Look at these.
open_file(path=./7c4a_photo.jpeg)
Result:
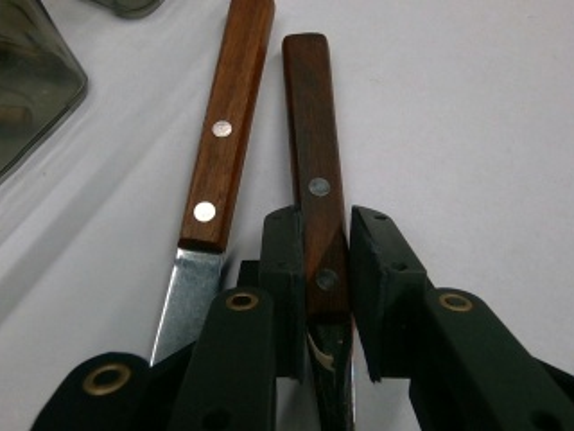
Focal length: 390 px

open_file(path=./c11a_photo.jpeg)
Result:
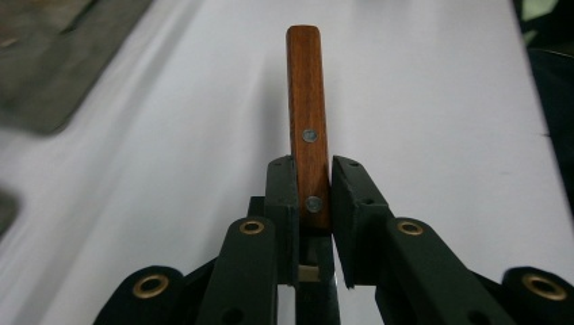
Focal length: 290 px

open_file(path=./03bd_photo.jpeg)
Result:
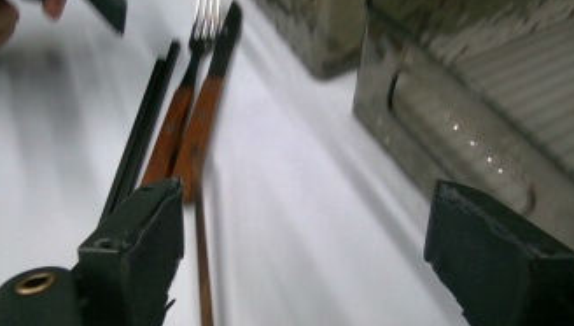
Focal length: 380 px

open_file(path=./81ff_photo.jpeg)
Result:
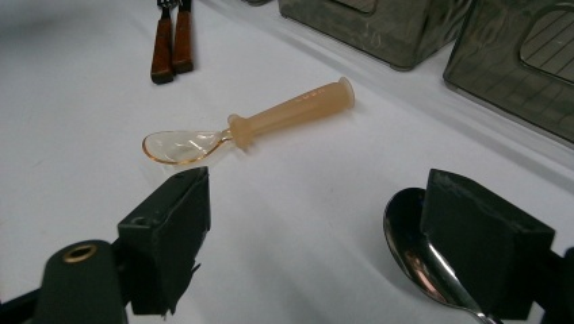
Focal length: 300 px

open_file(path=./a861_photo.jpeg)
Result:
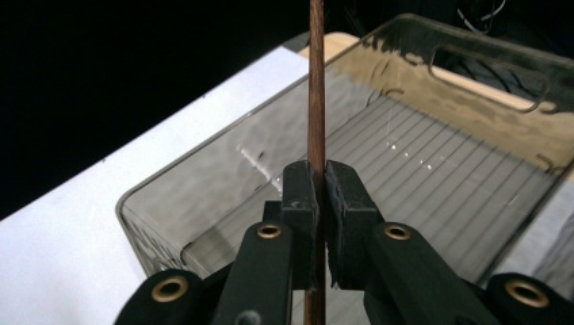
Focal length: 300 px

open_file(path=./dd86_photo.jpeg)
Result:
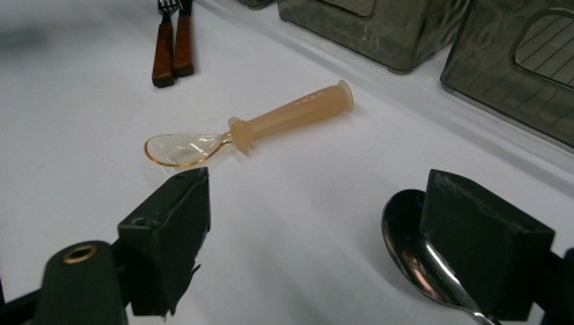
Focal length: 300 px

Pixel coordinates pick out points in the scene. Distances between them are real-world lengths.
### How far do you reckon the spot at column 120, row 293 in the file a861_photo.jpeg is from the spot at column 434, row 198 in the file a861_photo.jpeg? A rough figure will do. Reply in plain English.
approx 24 cm

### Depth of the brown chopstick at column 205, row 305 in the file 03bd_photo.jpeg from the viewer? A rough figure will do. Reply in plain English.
It's 18 cm away.

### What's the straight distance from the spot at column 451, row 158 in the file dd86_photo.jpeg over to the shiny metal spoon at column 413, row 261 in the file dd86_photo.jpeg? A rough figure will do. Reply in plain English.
Estimated: 8 cm.

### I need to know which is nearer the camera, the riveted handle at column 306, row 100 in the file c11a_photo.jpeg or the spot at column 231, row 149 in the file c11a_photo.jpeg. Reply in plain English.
The riveted handle at column 306, row 100 in the file c11a_photo.jpeg is in front.

